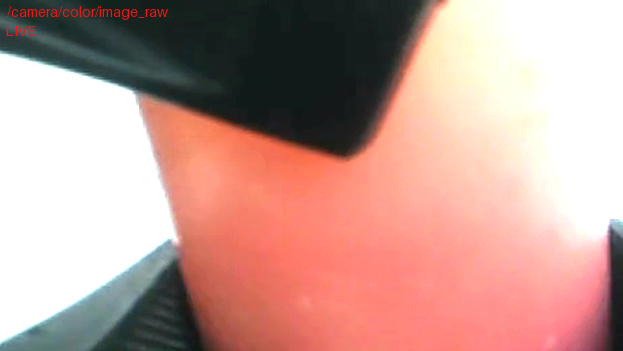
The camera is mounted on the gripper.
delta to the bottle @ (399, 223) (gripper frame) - 0.2 centimetres to the left, 3.4 centimetres up and 3.3 centimetres back
